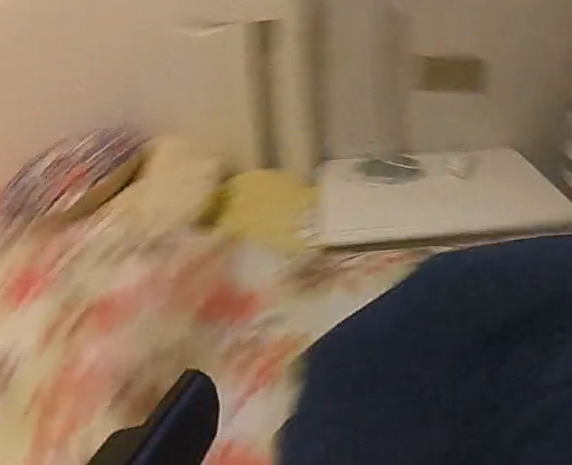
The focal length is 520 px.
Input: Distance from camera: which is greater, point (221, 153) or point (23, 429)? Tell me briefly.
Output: Comparing how far point (221, 153) and point (23, 429) are from the camera, the farther is point (221, 153).
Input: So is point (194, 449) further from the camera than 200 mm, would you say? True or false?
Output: false
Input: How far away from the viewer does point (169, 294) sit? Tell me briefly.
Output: Point (169, 294) sits 502 mm from the camera.
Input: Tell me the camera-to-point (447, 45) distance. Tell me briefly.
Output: The z-distance from the camera to point (447, 45) is 1143 mm.
